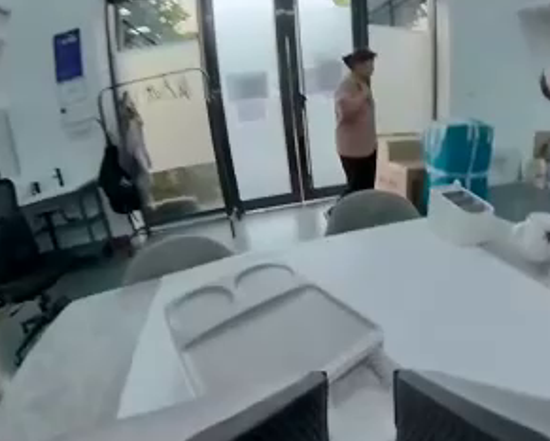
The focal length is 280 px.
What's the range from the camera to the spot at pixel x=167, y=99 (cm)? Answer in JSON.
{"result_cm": 256.2}
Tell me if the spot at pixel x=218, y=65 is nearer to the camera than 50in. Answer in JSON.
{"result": false}
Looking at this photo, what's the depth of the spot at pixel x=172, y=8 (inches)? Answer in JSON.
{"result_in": 91.9}
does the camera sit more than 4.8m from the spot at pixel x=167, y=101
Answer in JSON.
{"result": false}
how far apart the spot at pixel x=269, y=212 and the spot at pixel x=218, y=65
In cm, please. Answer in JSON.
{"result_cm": 152.6}
